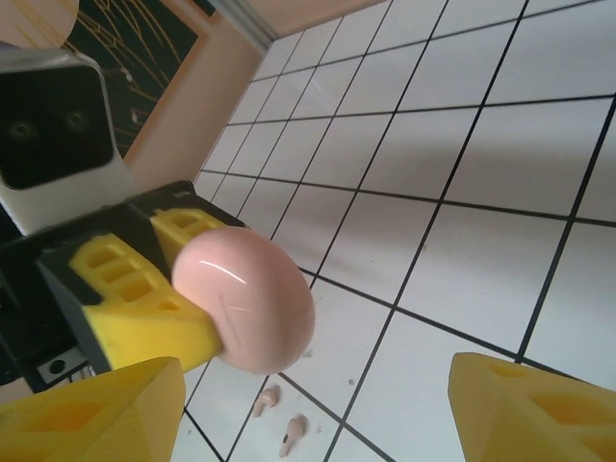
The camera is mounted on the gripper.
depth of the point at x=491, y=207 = 12 in
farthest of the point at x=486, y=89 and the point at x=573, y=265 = the point at x=486, y=89
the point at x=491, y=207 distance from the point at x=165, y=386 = 11 in
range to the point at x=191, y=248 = 4 in
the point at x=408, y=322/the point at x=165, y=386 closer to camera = the point at x=165, y=386
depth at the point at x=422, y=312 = 12 in
